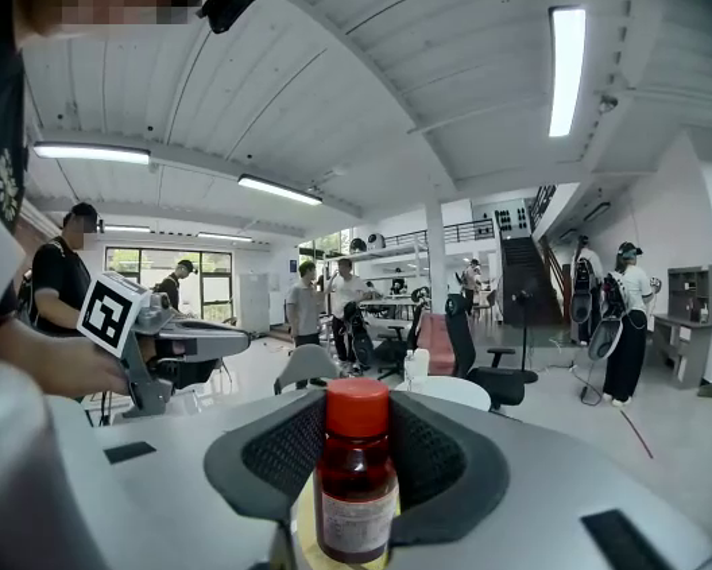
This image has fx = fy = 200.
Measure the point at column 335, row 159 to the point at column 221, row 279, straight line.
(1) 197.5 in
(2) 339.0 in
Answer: 1
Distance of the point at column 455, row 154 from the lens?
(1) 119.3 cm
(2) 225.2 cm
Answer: 2
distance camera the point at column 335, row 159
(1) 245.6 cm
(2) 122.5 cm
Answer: 1
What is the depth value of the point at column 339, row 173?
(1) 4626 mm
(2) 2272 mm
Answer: 2
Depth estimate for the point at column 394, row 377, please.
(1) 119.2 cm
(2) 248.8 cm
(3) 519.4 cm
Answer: 2
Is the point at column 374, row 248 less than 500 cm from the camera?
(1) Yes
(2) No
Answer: 1
